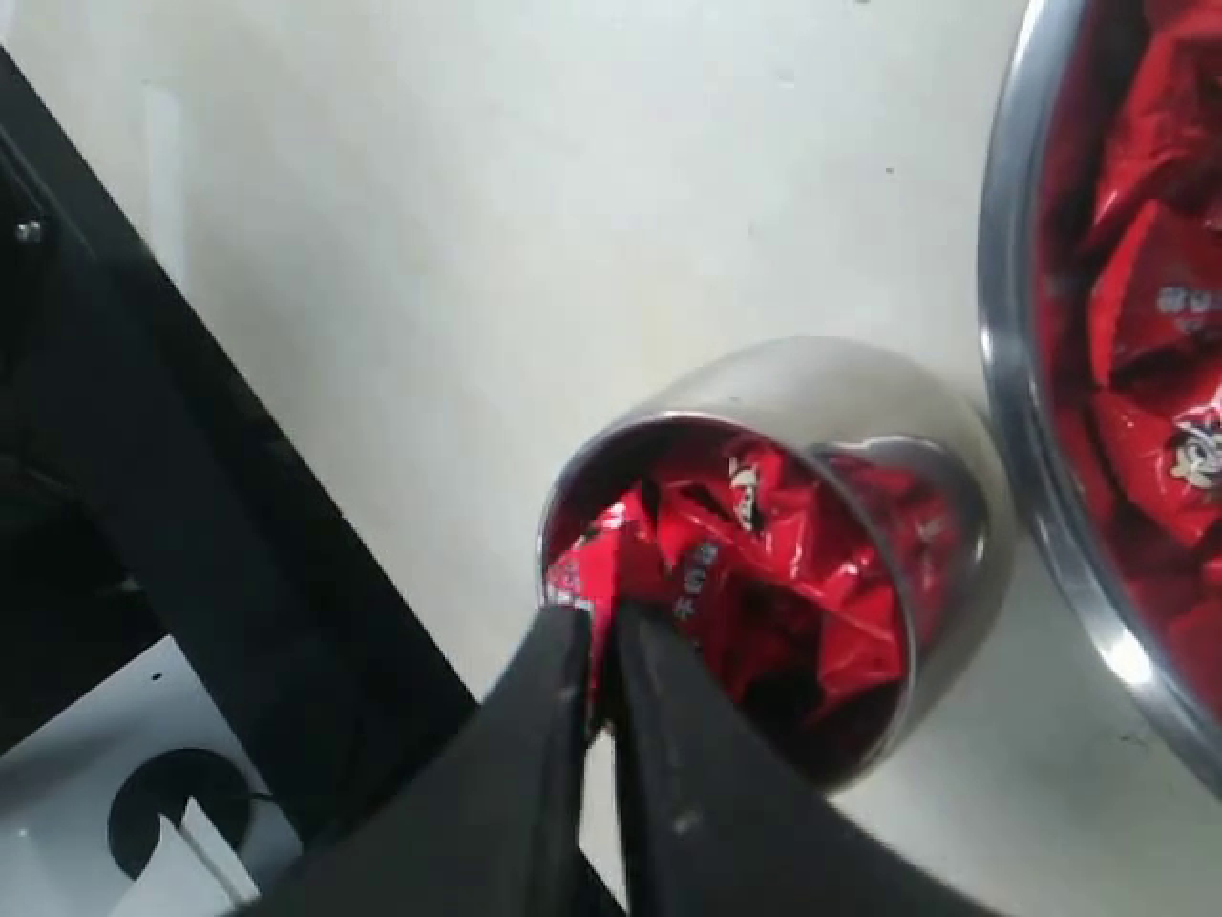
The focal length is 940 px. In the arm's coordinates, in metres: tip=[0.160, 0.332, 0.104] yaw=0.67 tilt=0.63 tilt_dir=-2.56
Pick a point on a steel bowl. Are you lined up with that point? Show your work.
Steel bowl: at (1079, 46)
Where the gripper would land if lowered vertically: (754, 555)
Offset right in the image ≈ 0.028 m
Offset up in the image ≈ 0.079 m
Image right, in the arm's axes = (cos(yaw), sin(yaw)) = (cos(0.67), sin(0.67)) = (0.784, 0.621)
Image up, in the arm's axes = (-sin(yaw), cos(yaw)) = (-0.621, 0.784)
Move = offset right × image right + offset up × image up = 0.028 × (0.784, 0.621) + 0.079 × (-0.621, 0.784) = (-0.027, 0.079) m
Goal = tip + move = (0.160, 0.332) + (-0.027, 0.079) = (0.133, 0.411) m
Length of the move = √((-0.027)² + 0.079²) = 0.083 m
Lined up (within 0.02 m)? 0.083 ≥ 0.02, so no
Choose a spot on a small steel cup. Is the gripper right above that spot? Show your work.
Small steel cup: at (850, 409)
Where the gripper would land if lowered vertically: (754, 555)
Offset right in the image ≈ 0.005 m
Offset up in the image ≈ 0.021 m
Image right, in the arm's axes = (cos(yaw), sin(yaw)) = (cos(0.67), sin(0.67)) = (0.784, 0.621)
Image up, in the arm's axes = (-sin(yaw), cos(yaw)) = (-0.621, 0.784)
Move = offset right × image right + offset up × image up = 0.005 × (0.784, 0.621) + 0.021 × (-0.621, 0.784) = (-0.009, 0.020) m
Goal = tip + move = (0.160, 0.332) + (-0.009, 0.020) = (0.151, 0.352) m
Length of the move = √((-0.009)² + 0.020²) = 0.022 m
Lined up (within 0.02 m)? 0.022 ≥ 0.02, so no
